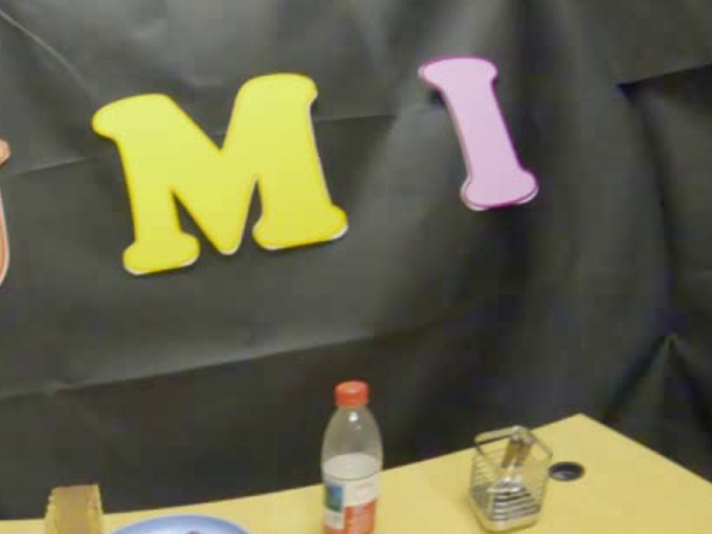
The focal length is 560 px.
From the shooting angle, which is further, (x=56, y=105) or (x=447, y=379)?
(x=447, y=379)

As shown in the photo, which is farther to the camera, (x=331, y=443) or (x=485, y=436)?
(x=485, y=436)

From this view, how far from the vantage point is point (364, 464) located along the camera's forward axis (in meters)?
0.547

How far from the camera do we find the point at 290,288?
0.878 m

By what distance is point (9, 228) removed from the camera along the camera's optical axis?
0.712m

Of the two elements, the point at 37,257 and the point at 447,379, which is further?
the point at 447,379

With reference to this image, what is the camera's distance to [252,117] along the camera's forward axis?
85.8 centimetres

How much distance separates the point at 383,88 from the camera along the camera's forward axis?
94.2cm

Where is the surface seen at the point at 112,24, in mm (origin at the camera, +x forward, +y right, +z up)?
(776, -348, 471)

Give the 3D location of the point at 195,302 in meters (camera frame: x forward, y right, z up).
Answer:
(0.822, -0.245, -0.062)

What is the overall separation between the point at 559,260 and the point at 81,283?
88.4cm

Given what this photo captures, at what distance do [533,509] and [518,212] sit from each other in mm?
613

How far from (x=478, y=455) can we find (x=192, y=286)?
0.505 meters

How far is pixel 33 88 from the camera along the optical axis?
733 millimetres

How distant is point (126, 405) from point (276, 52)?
2.319 feet

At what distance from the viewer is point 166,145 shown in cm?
80.8

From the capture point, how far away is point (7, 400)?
69.2 centimetres

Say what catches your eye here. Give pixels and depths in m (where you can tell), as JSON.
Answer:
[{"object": "red cap", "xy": [352, 395], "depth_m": 0.552}, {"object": "small glass holder", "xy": [511, 476]}]
